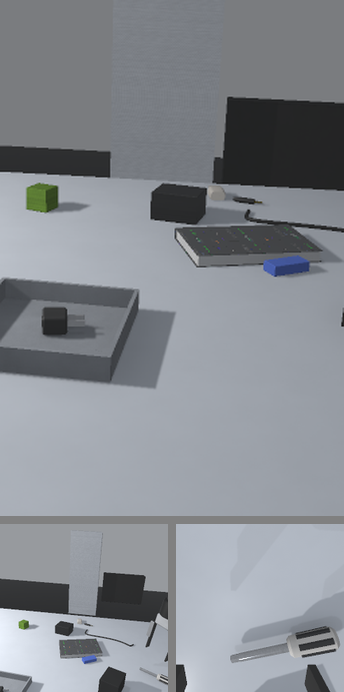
Prompt: Is the screwdriver at column 297, row 645 in excess of 10 cm from the lens?
Response: Yes

Prompt: Estimate the depth separation of the spot at column 211, row 677 relative to the spot at column 222, row 571. Measure in centimetres. Roughly is fine.
Response: 6 cm

Prompt: Along the viewing direction, how far away is the spot at column 265, row 633 (centimetres)? Roughly is fine.
Response: 19 cm

Prompt: What's the depth to the spot at column 302, row 597 (centimetres)? Roughly is fine.
Response: 17 cm

